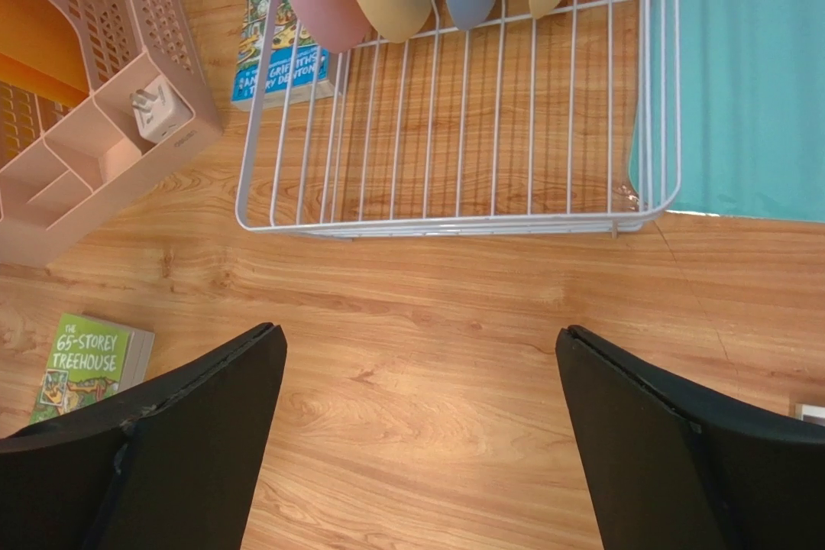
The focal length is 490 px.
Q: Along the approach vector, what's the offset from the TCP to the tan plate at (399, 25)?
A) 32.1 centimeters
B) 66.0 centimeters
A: A)
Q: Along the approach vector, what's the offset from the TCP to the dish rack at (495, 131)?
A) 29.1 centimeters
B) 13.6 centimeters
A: A)
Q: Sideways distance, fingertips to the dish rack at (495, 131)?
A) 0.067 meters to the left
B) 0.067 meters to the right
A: B)
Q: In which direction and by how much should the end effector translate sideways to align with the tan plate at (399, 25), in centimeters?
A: 1.6 centimeters to the left
